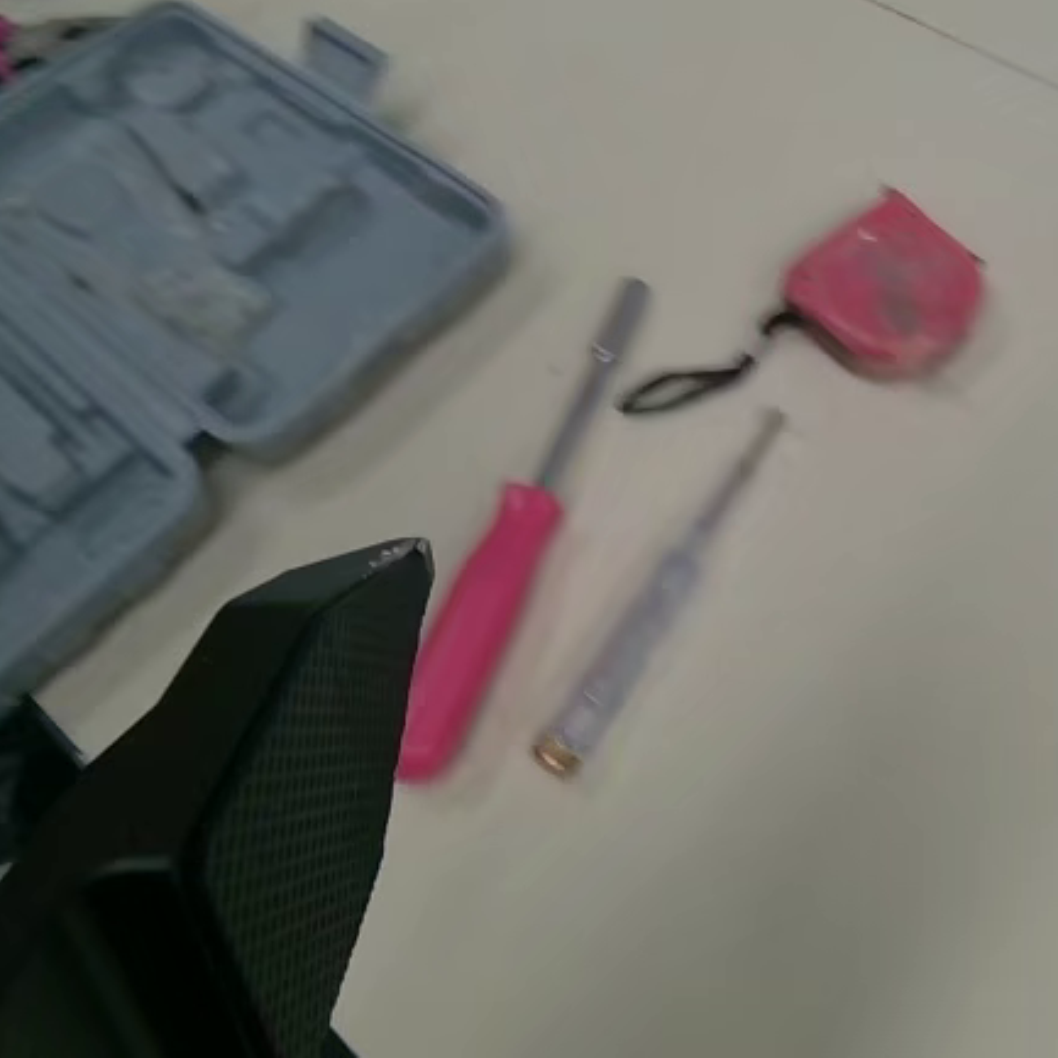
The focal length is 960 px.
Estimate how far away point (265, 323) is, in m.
0.313
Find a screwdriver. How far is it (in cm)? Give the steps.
Location: (470, 636)
Endpoints: (494, 518), (549, 543)
Apparent span = sqrt((549 - 494)^2 + (543 - 518)^2) = 60 px
Physical span: about 1.7 cm
Distance = focal length * physical span / apparent span = 960 * 1.7 / 60 = 27.2 cm
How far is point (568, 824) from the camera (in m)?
0.242
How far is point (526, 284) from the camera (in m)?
0.325
